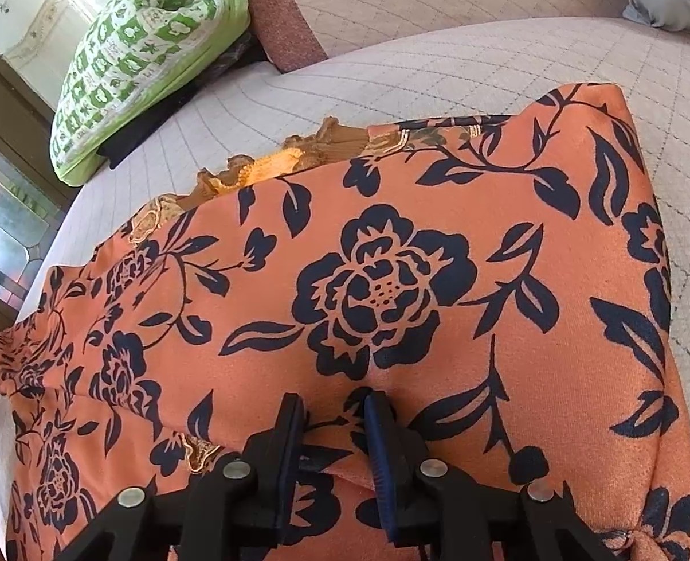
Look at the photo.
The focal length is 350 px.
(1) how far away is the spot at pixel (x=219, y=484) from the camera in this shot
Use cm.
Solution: Estimated at 6.6 centimetres.
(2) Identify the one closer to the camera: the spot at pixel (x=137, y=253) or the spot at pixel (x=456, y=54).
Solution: The spot at pixel (x=137, y=253), it seems.
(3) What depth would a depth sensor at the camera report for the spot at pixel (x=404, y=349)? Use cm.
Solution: 11.8 centimetres.
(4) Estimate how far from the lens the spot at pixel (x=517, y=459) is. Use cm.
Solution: 8.1 centimetres, roughly.
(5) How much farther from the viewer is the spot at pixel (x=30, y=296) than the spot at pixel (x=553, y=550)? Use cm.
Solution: 42.1 centimetres, approximately.
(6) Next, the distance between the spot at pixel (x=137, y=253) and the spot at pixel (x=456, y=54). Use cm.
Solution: Close to 31.8 centimetres.
